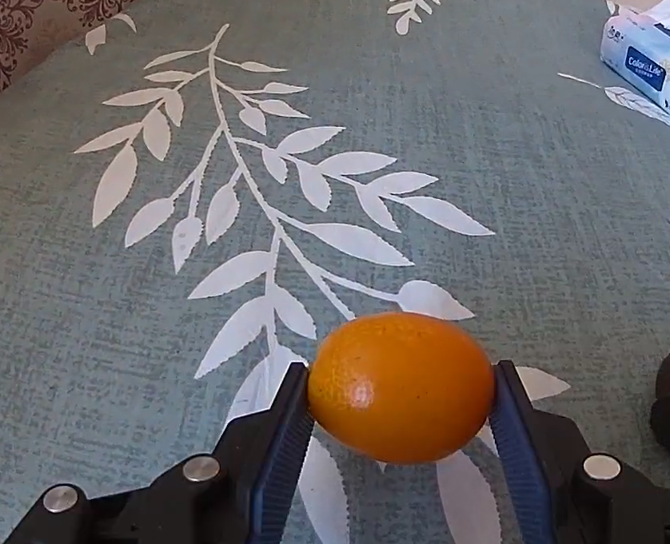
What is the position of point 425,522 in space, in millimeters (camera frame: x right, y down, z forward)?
(24, 72, 126)

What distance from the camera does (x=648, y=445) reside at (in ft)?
0.46

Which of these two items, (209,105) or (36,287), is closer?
(36,287)

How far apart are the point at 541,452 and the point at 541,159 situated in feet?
0.69

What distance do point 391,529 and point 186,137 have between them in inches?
8.08

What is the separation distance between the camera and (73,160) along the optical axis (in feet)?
0.73

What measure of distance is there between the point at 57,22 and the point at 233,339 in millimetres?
435

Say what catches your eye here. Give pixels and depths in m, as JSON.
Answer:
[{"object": "small smooth orange citrus fruit", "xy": [403, 399], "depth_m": 0.101}]

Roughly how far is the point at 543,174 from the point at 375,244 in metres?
0.11

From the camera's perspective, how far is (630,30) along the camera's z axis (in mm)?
318

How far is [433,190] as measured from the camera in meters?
0.23

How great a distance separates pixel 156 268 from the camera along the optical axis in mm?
188

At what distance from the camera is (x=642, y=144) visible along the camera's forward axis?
0.26 metres

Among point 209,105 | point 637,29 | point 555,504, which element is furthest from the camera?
point 637,29

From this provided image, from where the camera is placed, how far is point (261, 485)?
7.6 centimetres

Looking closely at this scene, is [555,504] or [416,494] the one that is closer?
[555,504]

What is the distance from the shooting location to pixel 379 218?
21.2 centimetres

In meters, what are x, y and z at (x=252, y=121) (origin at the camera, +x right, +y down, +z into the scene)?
(-0.046, -0.081, 0.257)
